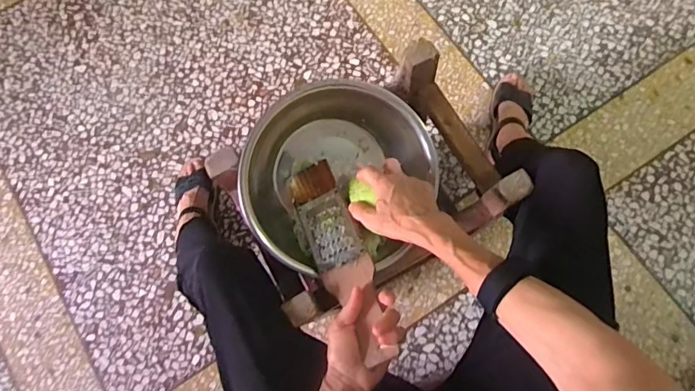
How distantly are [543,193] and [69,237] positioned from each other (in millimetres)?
965

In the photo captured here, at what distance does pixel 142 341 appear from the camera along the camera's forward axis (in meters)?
0.98

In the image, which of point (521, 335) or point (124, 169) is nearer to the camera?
point (521, 335)

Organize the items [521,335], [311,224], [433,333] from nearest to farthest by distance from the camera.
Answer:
[521,335], [311,224], [433,333]

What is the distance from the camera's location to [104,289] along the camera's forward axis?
100.5 centimetres

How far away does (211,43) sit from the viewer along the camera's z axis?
3.738 ft

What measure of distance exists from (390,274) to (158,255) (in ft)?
1.97

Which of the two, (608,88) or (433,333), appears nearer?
(433,333)

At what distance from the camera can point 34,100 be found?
1.11m

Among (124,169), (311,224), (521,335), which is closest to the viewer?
(521,335)

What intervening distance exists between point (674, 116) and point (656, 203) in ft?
0.68

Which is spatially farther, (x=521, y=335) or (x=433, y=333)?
(x=433, y=333)

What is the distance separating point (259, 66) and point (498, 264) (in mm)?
837

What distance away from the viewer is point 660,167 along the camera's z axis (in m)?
1.04

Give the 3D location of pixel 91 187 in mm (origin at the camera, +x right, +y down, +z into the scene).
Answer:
(-574, -17, 1061)

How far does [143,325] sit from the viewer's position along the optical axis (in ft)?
3.24

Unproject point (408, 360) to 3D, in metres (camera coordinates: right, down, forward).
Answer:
(0.120, 0.329, 0.958)

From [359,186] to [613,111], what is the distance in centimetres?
74.7

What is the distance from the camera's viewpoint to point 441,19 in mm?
1140

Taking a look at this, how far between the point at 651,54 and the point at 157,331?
125.9cm

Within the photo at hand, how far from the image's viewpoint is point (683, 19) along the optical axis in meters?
1.12

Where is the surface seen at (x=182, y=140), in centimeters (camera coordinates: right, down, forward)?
(-37.8, -12.5, 108.4)

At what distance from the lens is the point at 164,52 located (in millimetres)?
1137
